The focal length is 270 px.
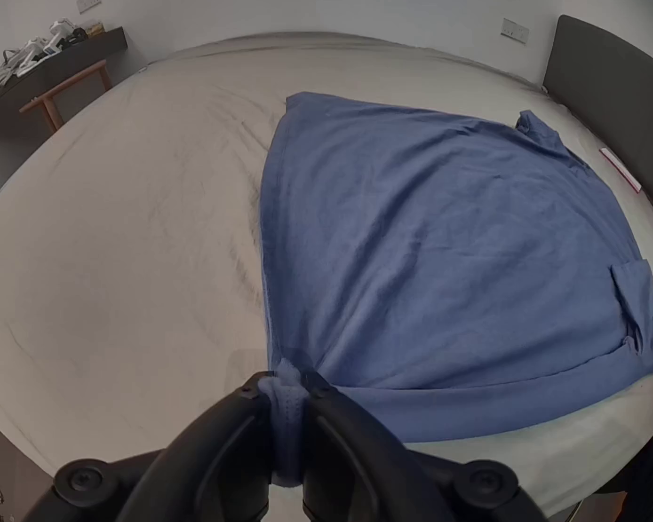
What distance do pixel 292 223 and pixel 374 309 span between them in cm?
10.9

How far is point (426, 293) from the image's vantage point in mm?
204

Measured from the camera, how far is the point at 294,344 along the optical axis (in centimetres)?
17.5

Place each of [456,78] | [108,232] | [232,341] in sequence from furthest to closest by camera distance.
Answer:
[456,78] → [108,232] → [232,341]

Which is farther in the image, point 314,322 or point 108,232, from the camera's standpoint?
point 108,232

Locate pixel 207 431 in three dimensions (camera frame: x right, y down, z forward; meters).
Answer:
(-0.032, 0.049, 0.060)

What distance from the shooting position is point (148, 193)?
26.1 cm

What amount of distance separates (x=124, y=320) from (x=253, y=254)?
4.89 inches

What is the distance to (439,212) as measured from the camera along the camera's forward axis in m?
0.264

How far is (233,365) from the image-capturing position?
0.164 m

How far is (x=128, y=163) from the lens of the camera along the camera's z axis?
0.301m

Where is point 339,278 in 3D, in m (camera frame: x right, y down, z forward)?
(0.010, 0.013, 0.207)

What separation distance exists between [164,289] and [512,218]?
1.228 feet

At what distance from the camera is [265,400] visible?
82 mm

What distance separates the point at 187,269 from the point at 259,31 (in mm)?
1302

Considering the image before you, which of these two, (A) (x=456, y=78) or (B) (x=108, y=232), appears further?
(A) (x=456, y=78)

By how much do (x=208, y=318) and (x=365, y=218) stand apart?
162 mm

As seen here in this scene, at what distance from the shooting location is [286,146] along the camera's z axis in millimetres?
323

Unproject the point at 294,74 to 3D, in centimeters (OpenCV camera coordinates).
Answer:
(-6.1, -44.0, 52.9)

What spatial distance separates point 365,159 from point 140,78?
2.993 ft

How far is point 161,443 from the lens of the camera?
125 millimetres

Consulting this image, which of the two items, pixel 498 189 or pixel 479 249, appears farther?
pixel 498 189

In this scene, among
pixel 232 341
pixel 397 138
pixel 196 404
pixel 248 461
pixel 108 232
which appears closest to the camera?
pixel 248 461
